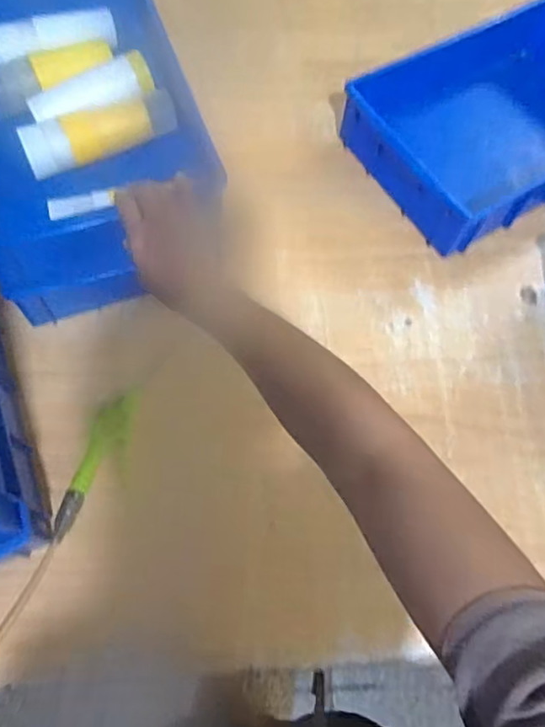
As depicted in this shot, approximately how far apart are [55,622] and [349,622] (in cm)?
31.7

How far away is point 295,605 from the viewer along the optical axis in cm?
65.6

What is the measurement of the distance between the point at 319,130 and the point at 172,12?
33.4 centimetres

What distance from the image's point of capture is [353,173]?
2.775ft

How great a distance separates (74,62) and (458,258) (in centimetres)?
57.4

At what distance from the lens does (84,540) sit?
627mm

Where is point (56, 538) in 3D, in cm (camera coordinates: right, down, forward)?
(-23.9, 18.9, 61.3)

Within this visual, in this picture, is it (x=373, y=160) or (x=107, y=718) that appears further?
(x=373, y=160)

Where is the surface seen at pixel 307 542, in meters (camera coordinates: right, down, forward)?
(0.036, 0.205, 0.670)

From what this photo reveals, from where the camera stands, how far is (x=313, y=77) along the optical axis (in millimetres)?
934

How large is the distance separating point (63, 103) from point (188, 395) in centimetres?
40.0

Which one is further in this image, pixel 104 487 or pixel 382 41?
pixel 382 41

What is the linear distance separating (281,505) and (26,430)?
0.313m

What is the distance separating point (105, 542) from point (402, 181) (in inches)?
23.59

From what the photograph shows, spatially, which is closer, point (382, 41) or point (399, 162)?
point (399, 162)

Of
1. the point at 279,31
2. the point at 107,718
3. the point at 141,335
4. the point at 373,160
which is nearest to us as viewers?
the point at 107,718

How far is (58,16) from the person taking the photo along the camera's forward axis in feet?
2.288

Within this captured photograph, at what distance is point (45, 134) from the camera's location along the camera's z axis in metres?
0.625

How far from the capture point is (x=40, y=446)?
646 mm

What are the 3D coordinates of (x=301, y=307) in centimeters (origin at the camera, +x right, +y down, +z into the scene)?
(3.3, -7.8, 74.7)

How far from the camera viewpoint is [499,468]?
701 mm

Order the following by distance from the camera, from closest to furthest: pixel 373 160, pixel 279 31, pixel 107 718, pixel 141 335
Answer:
pixel 107 718 → pixel 141 335 → pixel 373 160 → pixel 279 31

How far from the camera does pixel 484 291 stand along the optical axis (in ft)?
2.550
